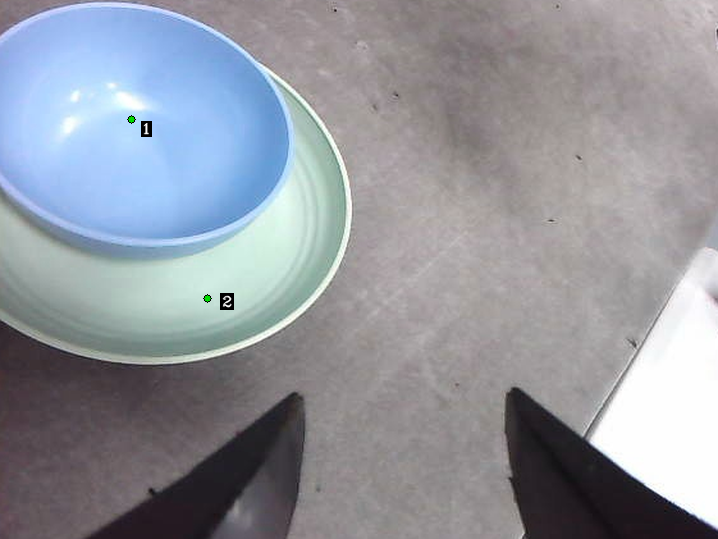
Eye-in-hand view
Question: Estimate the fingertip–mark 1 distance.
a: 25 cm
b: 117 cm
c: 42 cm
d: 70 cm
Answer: a

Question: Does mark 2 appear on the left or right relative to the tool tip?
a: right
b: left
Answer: b

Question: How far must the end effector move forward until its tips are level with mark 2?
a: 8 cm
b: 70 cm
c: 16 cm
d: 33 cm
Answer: c

